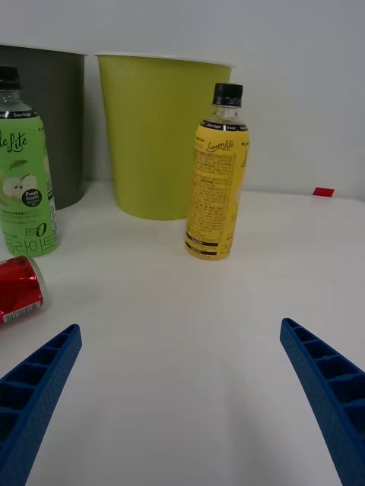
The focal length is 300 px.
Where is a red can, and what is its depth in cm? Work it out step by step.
Location: (18, 290)
Opposite edges: (23, 257), (23, 315)
Span in the image = 315 - 257 = 58 px
True span ≈ 5.3 cm
Depth = focal length * true span / span in the image = 300 * 5.3 / 58 = 27.4 cm
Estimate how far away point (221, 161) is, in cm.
32.4
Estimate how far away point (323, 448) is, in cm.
20.0
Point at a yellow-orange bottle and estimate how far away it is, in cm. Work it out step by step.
Location: (217, 173)
Opposite edges: (210, 259), (227, 82)
Span in the image = sqrt((227 - 210)^2 + (259 - 82)^2) = 178 px
True span ≈ 20.4 cm
Depth = focal length * true span / span in the image = 300 * 20.4 / 178 = 34.4 cm
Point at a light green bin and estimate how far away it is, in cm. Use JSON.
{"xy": [159, 134], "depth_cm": 40.9}
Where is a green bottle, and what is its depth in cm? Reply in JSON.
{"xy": [25, 194], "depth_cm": 32.8}
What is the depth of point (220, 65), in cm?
38.5
